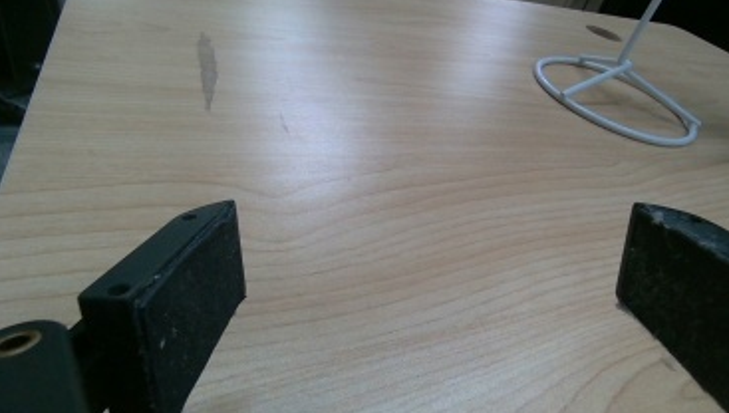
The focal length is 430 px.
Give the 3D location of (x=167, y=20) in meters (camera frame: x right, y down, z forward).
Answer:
(-0.126, -0.120, 0.286)

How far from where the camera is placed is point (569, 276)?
0.184 meters

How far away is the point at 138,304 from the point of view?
6.3 cm

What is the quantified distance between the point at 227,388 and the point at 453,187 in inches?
5.45

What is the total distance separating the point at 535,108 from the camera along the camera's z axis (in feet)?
1.002

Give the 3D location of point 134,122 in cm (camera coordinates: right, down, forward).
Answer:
(-10.5, -3.9, 20.3)

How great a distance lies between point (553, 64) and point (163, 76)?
1.054ft

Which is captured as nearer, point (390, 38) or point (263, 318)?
point (263, 318)

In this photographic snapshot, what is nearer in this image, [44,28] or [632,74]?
[632,74]

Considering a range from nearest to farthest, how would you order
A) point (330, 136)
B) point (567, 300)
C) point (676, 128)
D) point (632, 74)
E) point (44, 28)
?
1. point (567, 300)
2. point (330, 136)
3. point (676, 128)
4. point (632, 74)
5. point (44, 28)

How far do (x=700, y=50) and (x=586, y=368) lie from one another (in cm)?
61.6

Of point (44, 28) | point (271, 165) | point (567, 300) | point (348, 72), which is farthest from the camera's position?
point (44, 28)

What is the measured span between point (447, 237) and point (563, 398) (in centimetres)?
7.6

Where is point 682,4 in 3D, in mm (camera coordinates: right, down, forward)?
(897, -570, 1171)

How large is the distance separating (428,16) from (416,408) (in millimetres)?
371

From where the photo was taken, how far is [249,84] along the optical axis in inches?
9.79

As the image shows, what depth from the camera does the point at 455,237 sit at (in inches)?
7.45

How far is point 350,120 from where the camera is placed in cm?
24.3

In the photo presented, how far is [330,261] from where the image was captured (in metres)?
0.166

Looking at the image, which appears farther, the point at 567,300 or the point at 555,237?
the point at 555,237

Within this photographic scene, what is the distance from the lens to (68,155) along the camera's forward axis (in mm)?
180

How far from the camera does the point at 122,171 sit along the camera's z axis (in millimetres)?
179

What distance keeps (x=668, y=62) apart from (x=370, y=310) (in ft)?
1.725
